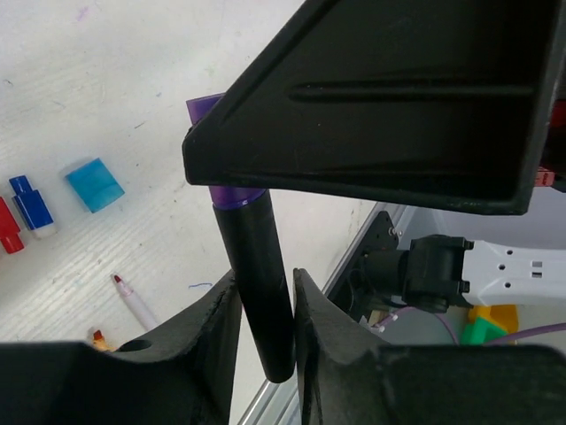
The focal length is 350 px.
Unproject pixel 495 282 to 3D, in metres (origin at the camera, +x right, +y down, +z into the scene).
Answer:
(0.216, 0.072, 0.344)

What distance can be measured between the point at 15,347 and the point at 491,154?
81 mm

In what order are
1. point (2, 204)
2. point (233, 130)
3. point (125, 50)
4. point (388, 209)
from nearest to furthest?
point (233, 130) → point (2, 204) → point (125, 50) → point (388, 209)

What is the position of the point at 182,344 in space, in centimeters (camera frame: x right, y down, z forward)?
(-2.1, 2.8, 7.3)

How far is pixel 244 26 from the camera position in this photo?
13.92 inches

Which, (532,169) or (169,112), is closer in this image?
(532,169)

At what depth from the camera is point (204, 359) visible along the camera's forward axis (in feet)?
0.238

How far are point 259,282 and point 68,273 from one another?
0.185 metres

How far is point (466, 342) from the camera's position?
29.19 inches

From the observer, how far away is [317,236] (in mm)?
428

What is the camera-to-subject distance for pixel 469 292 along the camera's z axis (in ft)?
1.171

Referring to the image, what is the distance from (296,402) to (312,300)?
0.340 m

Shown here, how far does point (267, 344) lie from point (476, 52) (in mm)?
105

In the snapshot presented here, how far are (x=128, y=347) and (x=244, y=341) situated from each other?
11.36 inches

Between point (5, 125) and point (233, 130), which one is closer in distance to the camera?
point (233, 130)

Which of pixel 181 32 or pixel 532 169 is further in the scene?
pixel 181 32

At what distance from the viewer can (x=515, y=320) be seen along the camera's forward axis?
783mm

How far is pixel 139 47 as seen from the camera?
27.5cm

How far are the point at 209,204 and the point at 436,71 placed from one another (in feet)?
0.877

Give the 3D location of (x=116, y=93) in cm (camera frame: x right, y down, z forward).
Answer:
(-12.5, -9.0, 26.0)

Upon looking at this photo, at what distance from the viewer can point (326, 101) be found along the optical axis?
0.078 metres

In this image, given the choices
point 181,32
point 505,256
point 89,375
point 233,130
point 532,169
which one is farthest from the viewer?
point 505,256

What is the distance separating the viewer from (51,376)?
3.2cm
